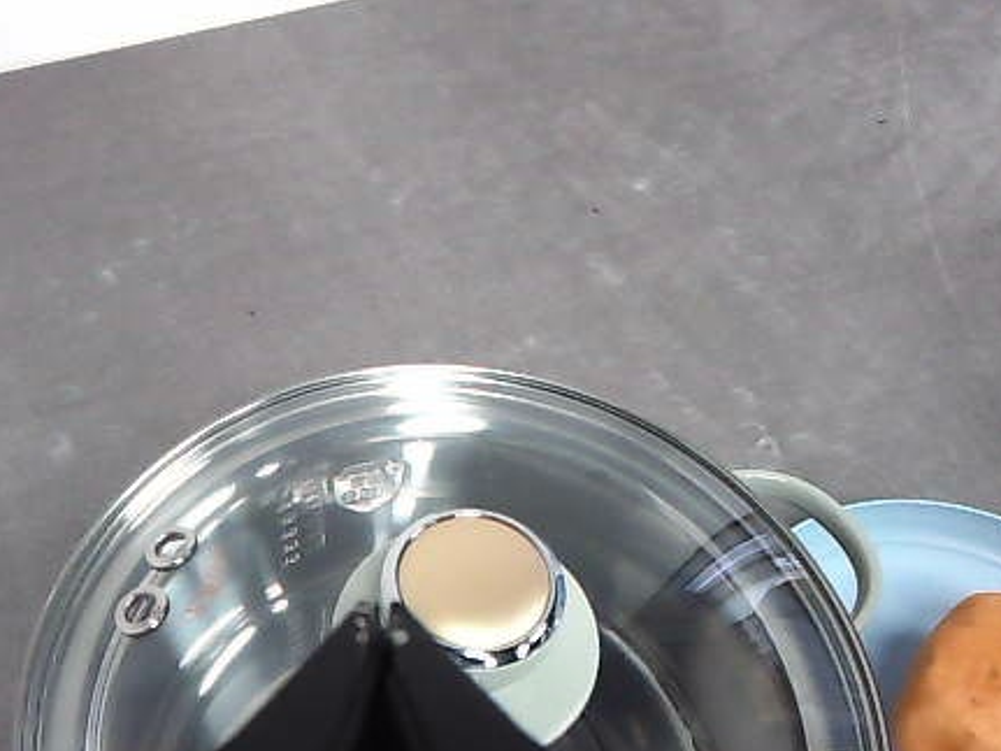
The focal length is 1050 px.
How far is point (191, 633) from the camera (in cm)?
34.0
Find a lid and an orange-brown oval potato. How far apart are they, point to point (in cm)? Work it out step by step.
Lid: pixel (598, 573), depth: about 35.6 cm
Orange-brown oval potato: pixel (983, 719), depth: about 38.8 cm
Difference in the image plane: about 15.8 cm
Depth difference = 38.8 - 35.6 = 3.2 cm
Straight-line distance = sqrt(difference in the image plane^2 + depth difference^2) = sqrt(15.8^2 + 3.2^2) = 16.1 cm
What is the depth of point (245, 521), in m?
0.359
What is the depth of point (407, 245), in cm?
63.4
